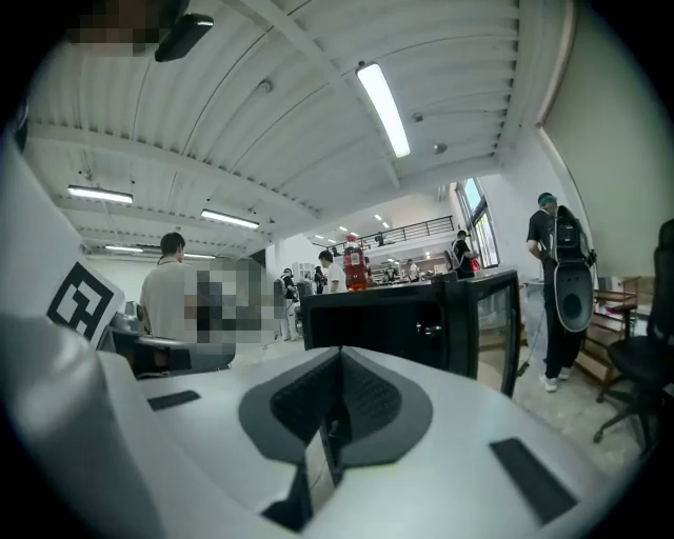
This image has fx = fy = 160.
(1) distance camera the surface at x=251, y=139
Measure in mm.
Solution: 1419mm
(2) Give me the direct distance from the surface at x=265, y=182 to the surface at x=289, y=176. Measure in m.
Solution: 0.405m
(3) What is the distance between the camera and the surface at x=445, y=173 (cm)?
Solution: 217.5cm
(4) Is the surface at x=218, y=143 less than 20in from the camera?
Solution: no
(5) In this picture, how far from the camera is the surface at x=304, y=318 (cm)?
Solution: 43.1cm
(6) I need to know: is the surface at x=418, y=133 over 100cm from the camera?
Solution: yes
